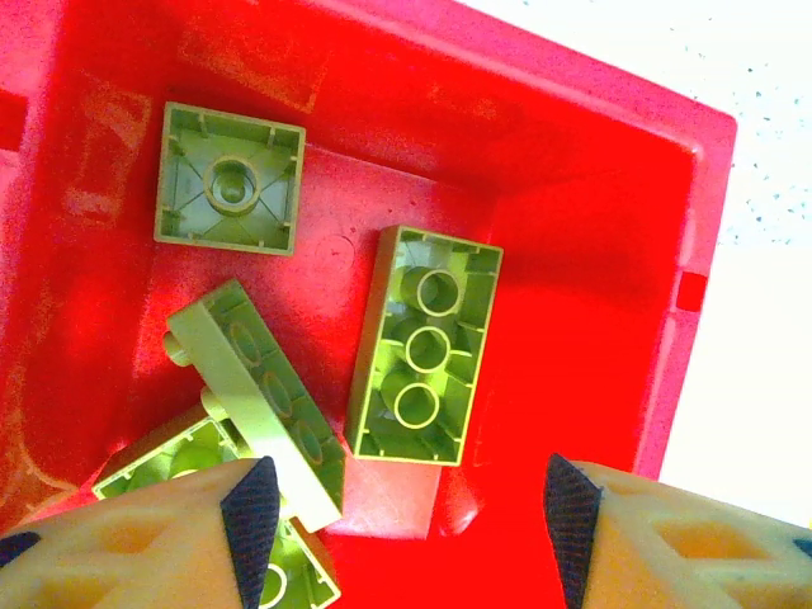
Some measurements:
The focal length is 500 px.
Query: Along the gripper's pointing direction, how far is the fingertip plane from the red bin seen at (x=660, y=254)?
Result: roughly 1.0 in
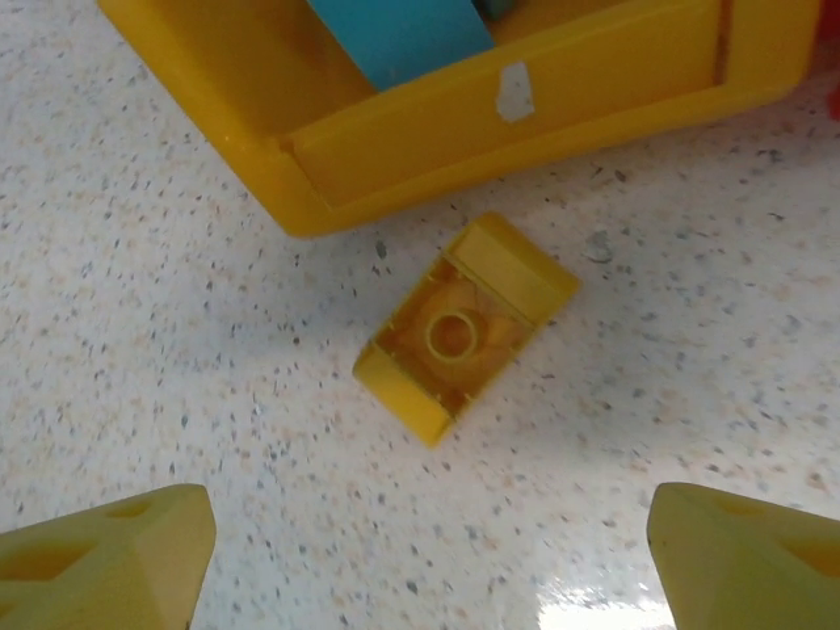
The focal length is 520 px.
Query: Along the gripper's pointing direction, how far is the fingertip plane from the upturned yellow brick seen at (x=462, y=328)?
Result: roughly 2.0 in
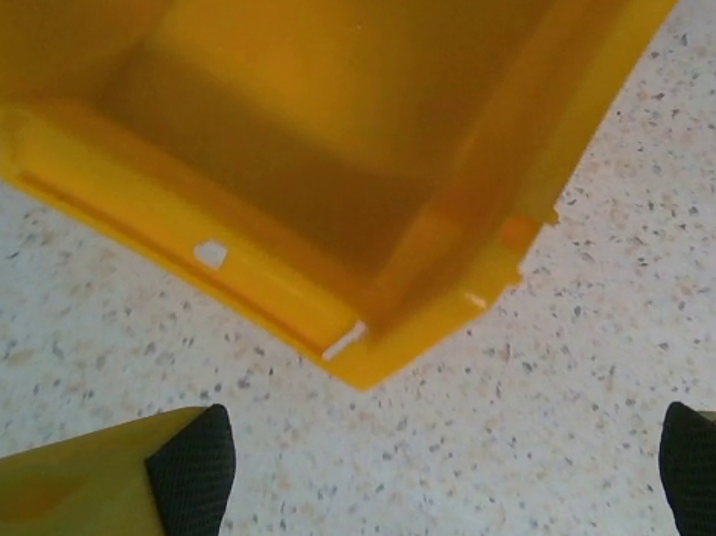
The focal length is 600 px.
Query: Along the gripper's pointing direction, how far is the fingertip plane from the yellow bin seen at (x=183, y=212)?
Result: roughly 2.3 in
